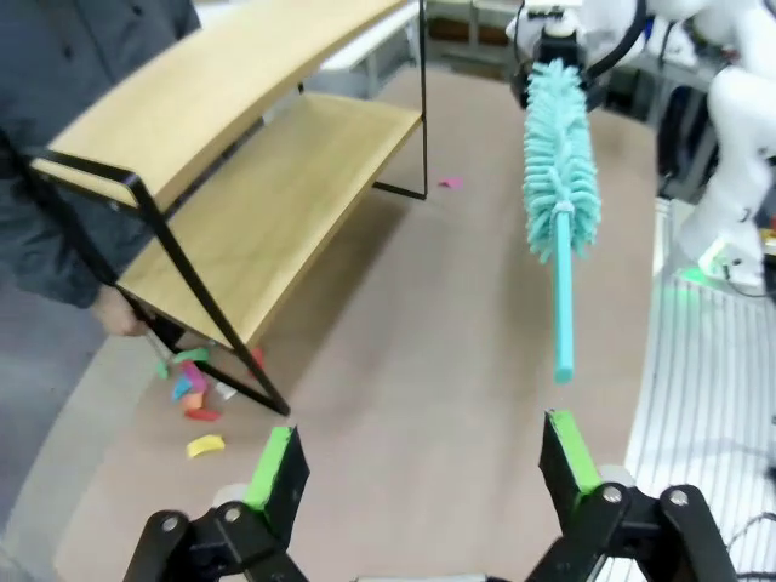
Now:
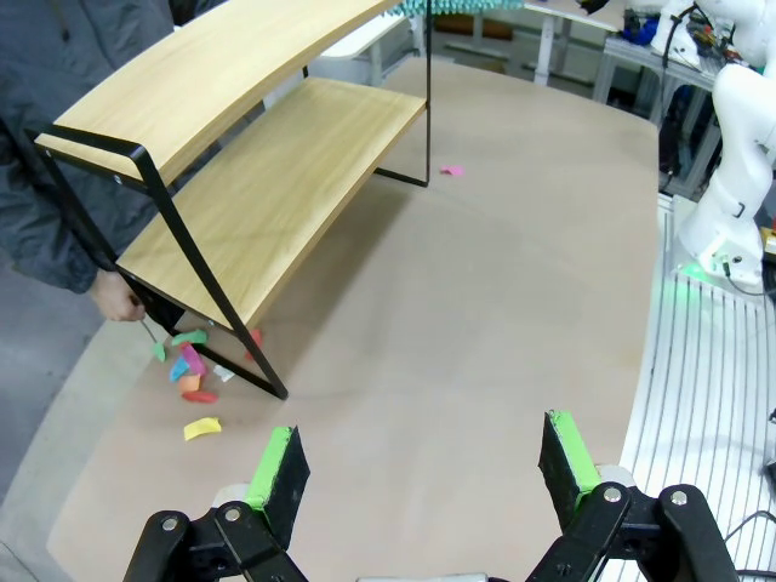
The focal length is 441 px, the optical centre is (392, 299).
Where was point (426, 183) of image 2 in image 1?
[424, 196]
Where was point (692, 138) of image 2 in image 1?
[690, 140]
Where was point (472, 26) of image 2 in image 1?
[468, 32]
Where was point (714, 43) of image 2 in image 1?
[710, 42]
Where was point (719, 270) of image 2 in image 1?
[719, 273]
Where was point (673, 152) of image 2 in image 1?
[671, 154]
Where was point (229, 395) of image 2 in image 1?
[232, 413]
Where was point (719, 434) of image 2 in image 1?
[723, 438]
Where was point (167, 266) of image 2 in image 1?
[168, 285]
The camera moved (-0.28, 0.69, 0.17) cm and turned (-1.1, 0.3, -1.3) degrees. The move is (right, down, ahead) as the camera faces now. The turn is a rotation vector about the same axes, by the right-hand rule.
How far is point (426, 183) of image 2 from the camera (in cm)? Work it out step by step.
Match in image 1: (424, 196)
Lens distortion: small
With the camera's turn undone = (424, 196) rotated by (1.1, -0.3, 1.3) degrees = (424, 188)
Parallax in y = 188 - 183 = 5 px, too small to triangulate
Depth ~ 69.5 cm
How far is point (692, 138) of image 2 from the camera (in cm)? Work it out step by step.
Match in image 1: (690, 140)
Lens distortion: too large to triangulate
Depth ~ 204.9 cm
